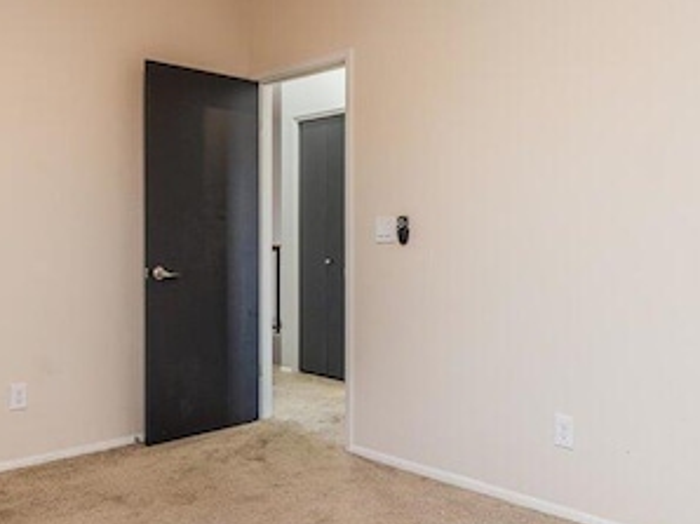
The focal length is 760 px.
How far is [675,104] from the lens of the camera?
8.50 feet

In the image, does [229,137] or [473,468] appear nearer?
[473,468]

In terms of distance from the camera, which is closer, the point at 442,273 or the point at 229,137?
the point at 442,273

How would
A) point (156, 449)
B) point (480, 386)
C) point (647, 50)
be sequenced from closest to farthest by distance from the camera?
point (647, 50)
point (480, 386)
point (156, 449)

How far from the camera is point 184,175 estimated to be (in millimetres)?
4035

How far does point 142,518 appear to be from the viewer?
9.71ft

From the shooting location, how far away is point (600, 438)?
9.30ft

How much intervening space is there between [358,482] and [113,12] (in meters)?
2.67

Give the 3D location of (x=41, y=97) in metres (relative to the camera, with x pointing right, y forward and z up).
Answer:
(-1.53, 3.69, 0.82)

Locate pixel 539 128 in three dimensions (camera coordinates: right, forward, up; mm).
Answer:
(740, 2987, 528)

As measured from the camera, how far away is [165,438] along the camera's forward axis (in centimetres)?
398

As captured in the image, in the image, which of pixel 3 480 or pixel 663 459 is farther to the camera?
pixel 3 480

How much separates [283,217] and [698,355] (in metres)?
3.93

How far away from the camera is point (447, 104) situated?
3.32 meters

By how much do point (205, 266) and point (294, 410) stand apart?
1.16 metres

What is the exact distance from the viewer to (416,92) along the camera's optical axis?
3448 millimetres

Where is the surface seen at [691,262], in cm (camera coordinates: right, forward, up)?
(114, 257, 0)

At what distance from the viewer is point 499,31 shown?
3102 mm

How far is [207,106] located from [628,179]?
233cm

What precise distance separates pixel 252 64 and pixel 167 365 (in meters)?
1.80

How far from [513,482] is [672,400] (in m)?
0.79

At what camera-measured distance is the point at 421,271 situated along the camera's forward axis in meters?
3.47

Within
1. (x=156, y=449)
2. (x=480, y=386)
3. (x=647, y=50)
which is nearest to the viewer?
(x=647, y=50)
